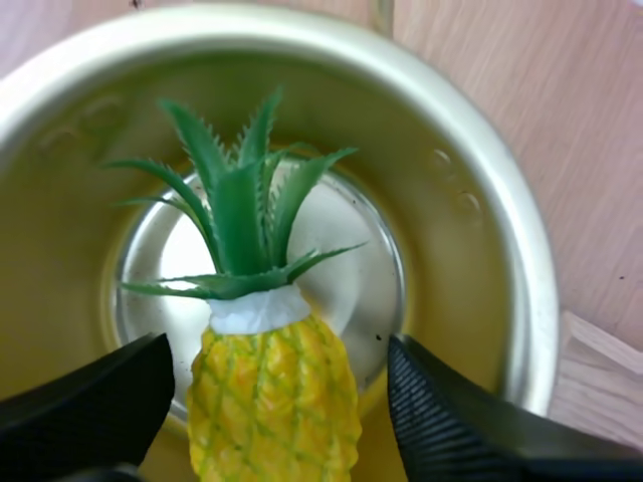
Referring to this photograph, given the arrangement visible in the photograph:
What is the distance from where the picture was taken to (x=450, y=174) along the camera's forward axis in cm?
12.9

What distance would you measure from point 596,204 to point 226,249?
194 millimetres

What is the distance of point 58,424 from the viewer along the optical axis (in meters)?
0.069

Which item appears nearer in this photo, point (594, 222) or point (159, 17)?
point (159, 17)

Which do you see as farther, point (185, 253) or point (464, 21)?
point (464, 21)

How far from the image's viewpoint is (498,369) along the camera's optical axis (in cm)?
12.3

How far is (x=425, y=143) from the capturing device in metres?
0.128

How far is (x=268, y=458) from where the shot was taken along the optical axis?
0.101m

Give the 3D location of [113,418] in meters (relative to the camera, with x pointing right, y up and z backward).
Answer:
(-0.047, -0.039, -0.086)

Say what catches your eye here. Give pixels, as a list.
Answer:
- pineapple [275,403]

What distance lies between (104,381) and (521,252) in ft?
0.382

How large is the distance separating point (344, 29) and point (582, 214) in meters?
0.159

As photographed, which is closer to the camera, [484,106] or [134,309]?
[134,309]

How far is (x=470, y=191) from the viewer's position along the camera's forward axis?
0.408 ft

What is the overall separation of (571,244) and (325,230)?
0.128 metres

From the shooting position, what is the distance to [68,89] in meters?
0.114

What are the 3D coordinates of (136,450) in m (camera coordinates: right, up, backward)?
(-0.047, -0.052, -0.097)

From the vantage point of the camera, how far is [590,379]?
185 mm
